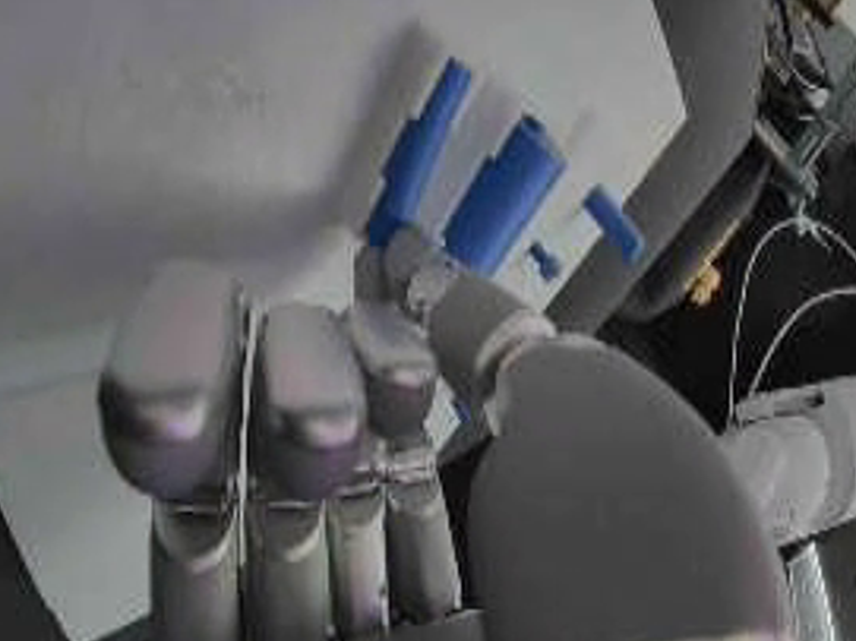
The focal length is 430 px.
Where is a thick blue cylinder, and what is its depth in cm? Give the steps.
Position in the image: (510, 184)
Edges: (478, 178), (533, 214)
Span in pixels = sqrt((533 - 478)^2 + (214 - 178)^2) = 66 px
Physical span ≈ 2.3 cm
Distance from the camera = focal length * physical span / span in pixels = 430 * 2.3 / 66 = 15.0 cm
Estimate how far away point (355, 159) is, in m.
0.12
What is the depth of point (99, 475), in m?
0.13
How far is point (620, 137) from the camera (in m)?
0.23
